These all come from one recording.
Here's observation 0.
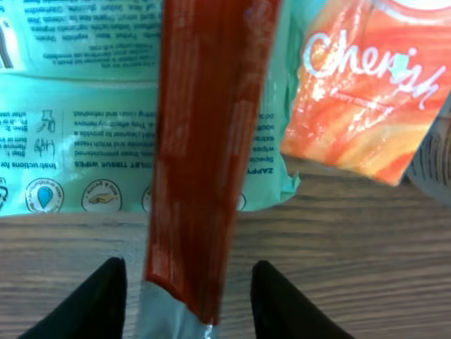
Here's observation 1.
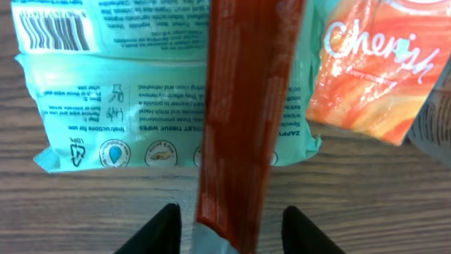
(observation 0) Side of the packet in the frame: right.
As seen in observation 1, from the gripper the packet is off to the right.
